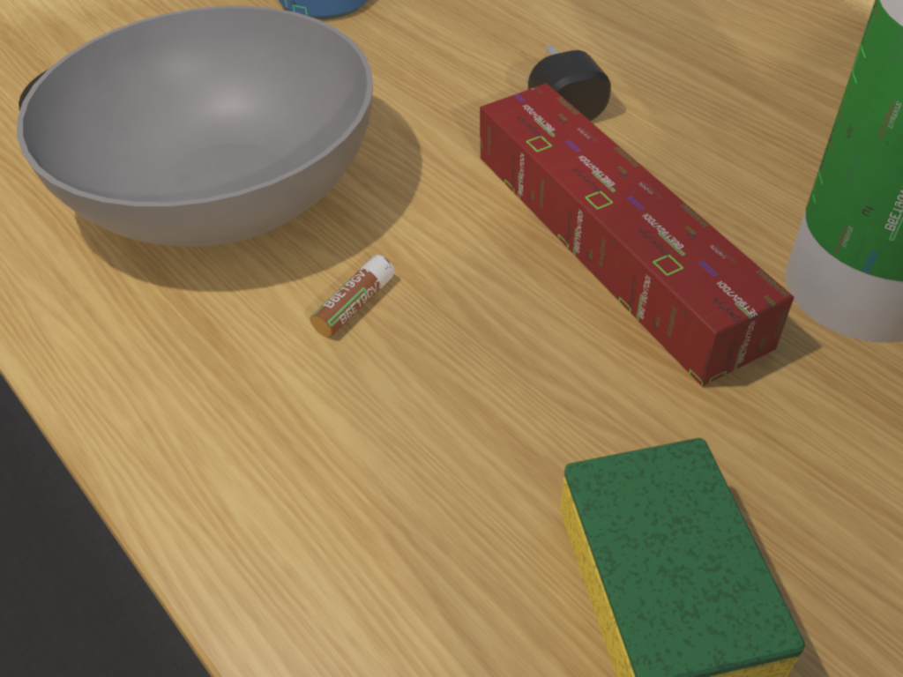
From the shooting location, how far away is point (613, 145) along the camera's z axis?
1.579 feet

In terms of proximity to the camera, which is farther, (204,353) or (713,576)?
(204,353)

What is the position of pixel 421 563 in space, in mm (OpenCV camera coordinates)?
(-12, 89, 363)

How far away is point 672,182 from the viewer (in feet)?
1.697

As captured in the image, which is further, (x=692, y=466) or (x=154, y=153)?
(x=154, y=153)

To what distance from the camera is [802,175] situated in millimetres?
517

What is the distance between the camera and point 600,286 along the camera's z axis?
0.463 m

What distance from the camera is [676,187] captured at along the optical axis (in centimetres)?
51.4

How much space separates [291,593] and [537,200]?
0.805 ft

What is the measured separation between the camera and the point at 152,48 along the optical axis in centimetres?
54.1

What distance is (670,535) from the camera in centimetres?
33.1

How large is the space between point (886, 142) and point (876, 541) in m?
0.159

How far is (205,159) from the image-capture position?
21.19 inches

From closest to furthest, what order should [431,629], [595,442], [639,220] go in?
1. [431,629]
2. [595,442]
3. [639,220]

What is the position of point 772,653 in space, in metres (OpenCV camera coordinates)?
(0.106, 0.104, 0.301)

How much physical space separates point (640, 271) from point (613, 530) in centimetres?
14.0

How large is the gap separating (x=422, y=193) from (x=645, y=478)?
9.24 inches
